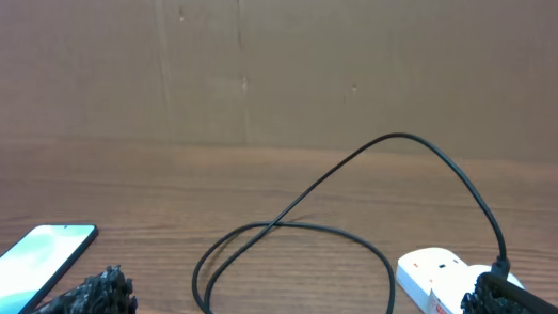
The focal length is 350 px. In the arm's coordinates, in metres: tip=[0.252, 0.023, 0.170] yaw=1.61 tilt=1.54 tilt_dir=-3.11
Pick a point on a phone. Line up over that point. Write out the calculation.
Phone: at (9, 287)
Spot straight below the gripper: below the picture
Offset right in the picture ≈ -0.278 m
Offset up in the picture ≈ 0.165 m
Picture right, in the arm's axes = (cos(yaw), sin(yaw)) = (cos(1.61), sin(1.61)) = (-0.039, 0.999)
Picture up, in the arm's axes = (-sin(yaw), cos(yaw)) = (-0.999, -0.039)
Move = offset right × picture right + offset up × picture up = -0.278 × (-0.039, 0.999) + 0.165 × (-0.999, -0.039) = (-0.154, -0.284) m
Goal = tip + move = (0.252, 0.023) + (-0.154, -0.284) = (0.098, -0.261) m
Length of the move = √((-0.154)² + (-0.284)²) = 0.323 m
Lined up to begin with (within 0.02 m)? 0.323 ≥ 0.02, so no
